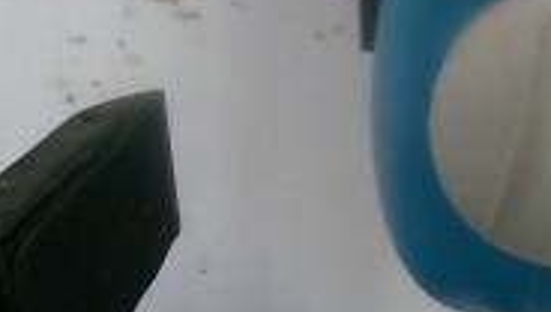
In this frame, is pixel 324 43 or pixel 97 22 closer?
pixel 324 43

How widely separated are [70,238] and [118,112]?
0.074 feet

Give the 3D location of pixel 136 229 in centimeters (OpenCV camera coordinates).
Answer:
(-1.8, 0.9, 9.2)

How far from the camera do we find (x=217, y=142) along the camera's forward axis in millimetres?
352

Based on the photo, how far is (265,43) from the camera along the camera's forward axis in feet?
1.088

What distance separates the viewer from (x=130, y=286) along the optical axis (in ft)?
0.302

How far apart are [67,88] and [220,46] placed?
8.5 centimetres

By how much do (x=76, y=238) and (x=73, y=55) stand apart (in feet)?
0.968

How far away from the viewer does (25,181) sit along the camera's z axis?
0.079 metres

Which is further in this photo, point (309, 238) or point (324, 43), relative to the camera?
point (309, 238)

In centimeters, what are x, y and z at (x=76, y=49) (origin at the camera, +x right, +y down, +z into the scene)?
(-10.1, -5.6, 35.4)

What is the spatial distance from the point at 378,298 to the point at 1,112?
8.82 inches

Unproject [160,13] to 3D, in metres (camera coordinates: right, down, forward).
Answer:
(-0.057, -0.073, 0.339)

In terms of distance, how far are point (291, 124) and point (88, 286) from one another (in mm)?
262

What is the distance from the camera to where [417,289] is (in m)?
0.351

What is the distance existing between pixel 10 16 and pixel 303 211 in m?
0.183

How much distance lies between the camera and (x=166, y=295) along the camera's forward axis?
1.253 ft

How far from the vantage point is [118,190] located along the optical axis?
0.285 ft

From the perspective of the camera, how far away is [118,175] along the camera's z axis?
87mm

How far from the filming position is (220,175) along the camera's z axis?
0.356 m
